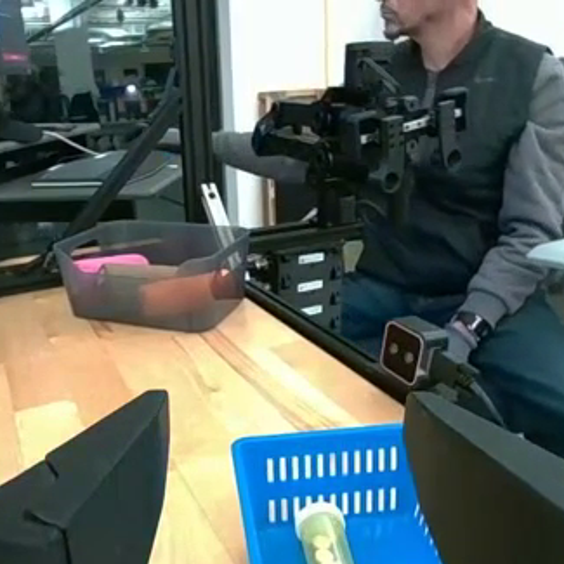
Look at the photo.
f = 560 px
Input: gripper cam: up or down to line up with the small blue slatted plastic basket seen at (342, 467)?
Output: down
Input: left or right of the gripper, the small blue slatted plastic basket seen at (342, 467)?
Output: right
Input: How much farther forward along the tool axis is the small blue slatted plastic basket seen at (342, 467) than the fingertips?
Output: 194 millimetres
